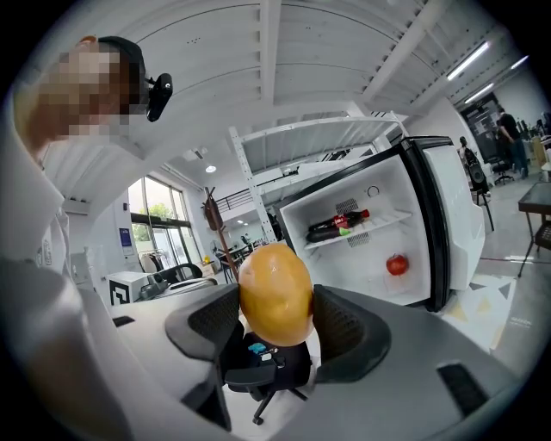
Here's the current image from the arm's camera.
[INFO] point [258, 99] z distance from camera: 1.40m
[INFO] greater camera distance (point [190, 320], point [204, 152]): point [204, 152]
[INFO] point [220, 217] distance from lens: 1.07m
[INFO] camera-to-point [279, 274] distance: 0.09m
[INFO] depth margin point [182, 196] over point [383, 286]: 5.28m
